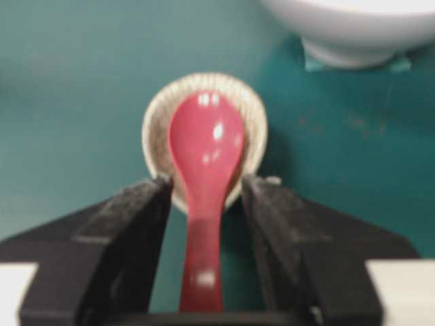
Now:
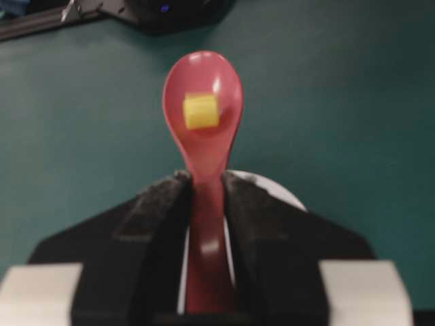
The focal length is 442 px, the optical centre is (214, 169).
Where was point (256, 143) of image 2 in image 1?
out of view
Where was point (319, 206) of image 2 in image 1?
out of view
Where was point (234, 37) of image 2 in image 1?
out of view
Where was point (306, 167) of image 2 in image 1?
out of view
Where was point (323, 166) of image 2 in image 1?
out of view
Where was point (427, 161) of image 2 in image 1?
out of view
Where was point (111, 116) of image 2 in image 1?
out of view
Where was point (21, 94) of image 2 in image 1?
out of view
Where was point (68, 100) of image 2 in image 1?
out of view
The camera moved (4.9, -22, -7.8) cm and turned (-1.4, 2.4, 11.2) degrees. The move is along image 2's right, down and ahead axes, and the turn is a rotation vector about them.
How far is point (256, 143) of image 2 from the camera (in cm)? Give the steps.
In image 1: out of view, so can't triangulate
Depth: about 46.7 cm
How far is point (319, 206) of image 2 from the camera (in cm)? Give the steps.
In image 1: out of view, so can't triangulate
Depth: about 41.5 cm
